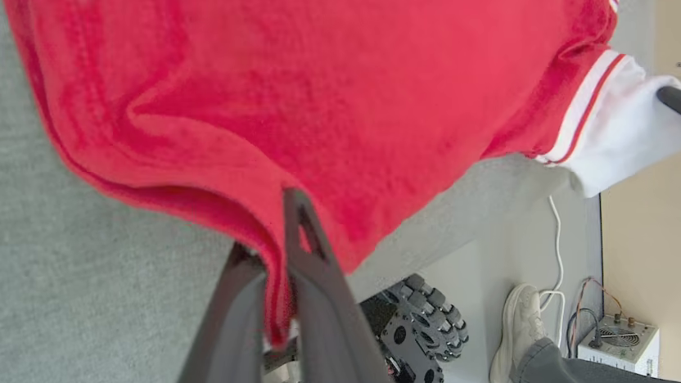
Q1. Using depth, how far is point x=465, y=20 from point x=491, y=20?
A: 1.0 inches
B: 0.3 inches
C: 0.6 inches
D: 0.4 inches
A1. A

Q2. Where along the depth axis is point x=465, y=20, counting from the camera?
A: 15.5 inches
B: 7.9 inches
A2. B

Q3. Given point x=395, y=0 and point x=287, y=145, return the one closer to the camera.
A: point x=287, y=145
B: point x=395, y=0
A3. A

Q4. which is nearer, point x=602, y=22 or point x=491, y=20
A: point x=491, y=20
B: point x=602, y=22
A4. A

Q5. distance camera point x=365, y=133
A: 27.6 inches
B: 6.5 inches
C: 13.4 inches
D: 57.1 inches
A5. B

